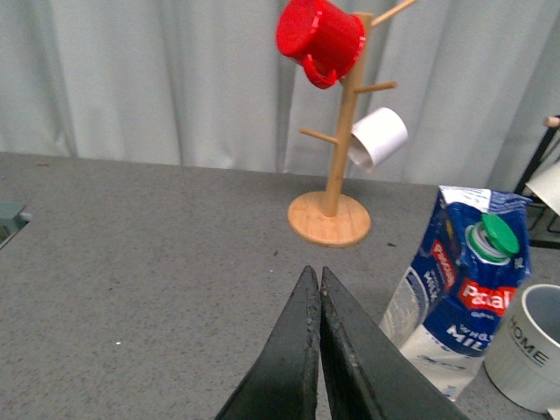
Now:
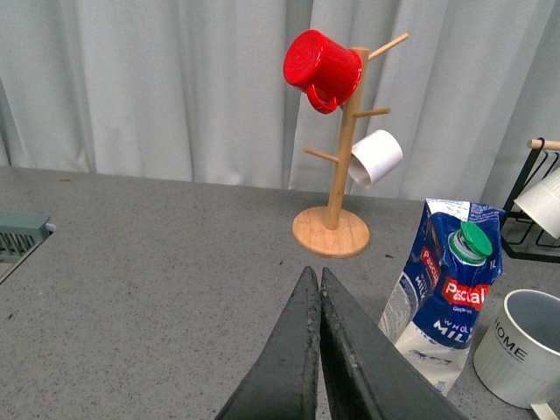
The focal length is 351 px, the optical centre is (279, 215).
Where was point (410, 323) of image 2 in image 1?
[420, 326]
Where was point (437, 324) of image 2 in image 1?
[452, 330]
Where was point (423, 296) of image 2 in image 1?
[434, 295]
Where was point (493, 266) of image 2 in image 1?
[519, 265]
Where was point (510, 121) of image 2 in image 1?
[522, 97]
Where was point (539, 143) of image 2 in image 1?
[556, 121]
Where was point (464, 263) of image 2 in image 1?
[484, 262]
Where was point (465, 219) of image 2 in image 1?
[485, 209]
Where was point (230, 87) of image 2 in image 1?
[219, 62]
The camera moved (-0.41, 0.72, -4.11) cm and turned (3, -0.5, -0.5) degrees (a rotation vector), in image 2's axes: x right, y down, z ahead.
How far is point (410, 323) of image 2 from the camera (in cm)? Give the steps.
Same point in image 1: (420, 326)
Lens distortion: small
Without the rotation = (420, 326) rotated by (-3, 0.5, 0.5) degrees = (425, 348)
Parallax in y = 348 − 323 = 25 px
Pixels from centre = 348 − 215 = 133 px
Depth = (focal length × move down − pixels from centre × move ahead) ÷ parallax = (351 × 0.72 − 133 × (-4.11)) ÷ 25 = (252.72 − (-546.63)) ÷ 25 = 799.35 ÷ 25 = 32.0 cm
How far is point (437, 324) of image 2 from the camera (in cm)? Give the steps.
Same point in image 1: (452, 330)
Lens distortion: small
Without the rotation = (452, 330) rotated by (-3, 0.5, 0.5) degrees = (458, 353)
Parallax in y = 353 − 324 = 29 px
Pixels from centre = 353 − 215 = 138 px
Depth = (focal length × move down − pixels from centre × move ahead) ÷ parallax = (351 × 0.72 − 138 × (-4.11)) ÷ 29 = (252.72 − (-567.18)) ÷ 29 = 819.9 ÷ 29 = 28.3 cm
